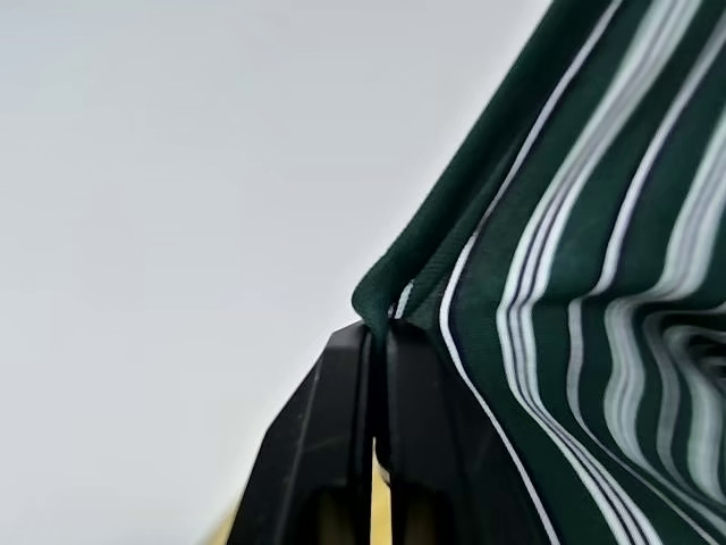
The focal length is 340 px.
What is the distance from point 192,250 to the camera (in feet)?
1.639

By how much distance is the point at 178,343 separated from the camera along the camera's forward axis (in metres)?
0.545

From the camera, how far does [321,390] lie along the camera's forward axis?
0.065 m

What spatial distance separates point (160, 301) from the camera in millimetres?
515

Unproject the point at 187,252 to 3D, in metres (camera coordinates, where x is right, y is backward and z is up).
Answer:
(-0.263, -0.499, 0.061)

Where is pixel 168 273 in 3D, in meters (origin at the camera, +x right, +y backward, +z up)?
(-0.293, -0.503, 0.032)

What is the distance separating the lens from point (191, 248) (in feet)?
1.637

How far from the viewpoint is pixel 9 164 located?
40.4 centimetres

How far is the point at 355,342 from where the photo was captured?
0.077 metres

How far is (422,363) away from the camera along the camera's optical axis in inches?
2.75

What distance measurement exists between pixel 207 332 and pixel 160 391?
0.129 meters

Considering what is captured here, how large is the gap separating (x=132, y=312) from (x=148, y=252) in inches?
3.82

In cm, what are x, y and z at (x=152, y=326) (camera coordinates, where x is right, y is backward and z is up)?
(-32.9, -52.4, -4.8)

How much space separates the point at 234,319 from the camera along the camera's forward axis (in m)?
0.560
